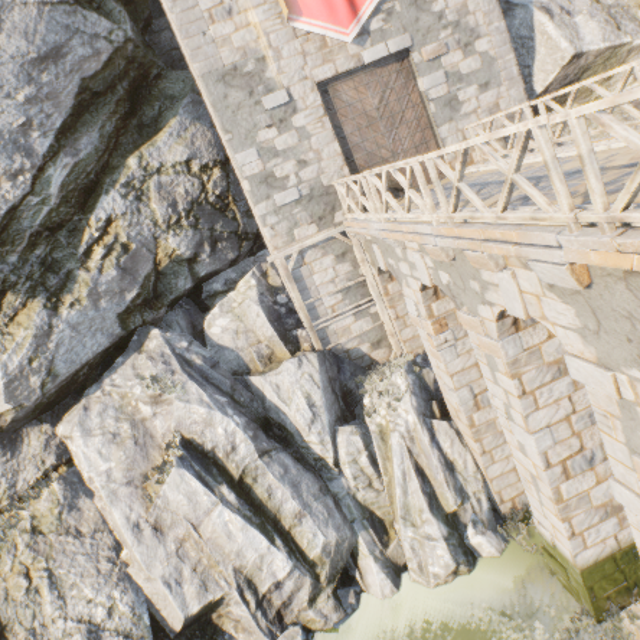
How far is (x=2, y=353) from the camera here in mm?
11700

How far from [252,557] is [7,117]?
1277 centimetres

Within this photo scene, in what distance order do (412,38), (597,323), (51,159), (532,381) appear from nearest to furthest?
(597,323)
(532,381)
(51,159)
(412,38)

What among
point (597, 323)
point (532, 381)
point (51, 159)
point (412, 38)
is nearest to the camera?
point (597, 323)

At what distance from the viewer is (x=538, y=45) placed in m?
14.0

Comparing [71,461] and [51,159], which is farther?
[71,461]

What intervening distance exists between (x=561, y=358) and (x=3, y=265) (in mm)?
13063

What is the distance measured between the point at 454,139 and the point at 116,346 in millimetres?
12091

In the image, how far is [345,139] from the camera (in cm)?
1326

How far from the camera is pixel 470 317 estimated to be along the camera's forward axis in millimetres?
8487

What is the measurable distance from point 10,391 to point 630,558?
46.6ft

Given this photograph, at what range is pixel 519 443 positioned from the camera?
30.2ft

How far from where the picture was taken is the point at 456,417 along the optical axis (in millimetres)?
12484

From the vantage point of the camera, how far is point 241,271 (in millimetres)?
15152

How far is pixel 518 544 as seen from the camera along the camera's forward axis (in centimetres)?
1191

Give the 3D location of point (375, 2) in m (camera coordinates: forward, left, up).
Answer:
(12.24, -1.57, 9.00)

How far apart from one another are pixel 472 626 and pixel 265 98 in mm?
13574

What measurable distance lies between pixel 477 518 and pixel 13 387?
12207 millimetres

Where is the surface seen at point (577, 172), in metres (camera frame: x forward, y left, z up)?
(7.49, -4.16, 2.43)

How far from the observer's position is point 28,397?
11964 mm

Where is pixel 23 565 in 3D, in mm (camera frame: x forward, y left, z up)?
(11917, 7455, -6087)

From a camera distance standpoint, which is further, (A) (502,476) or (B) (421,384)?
(B) (421,384)

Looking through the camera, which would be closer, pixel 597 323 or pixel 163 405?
pixel 597 323
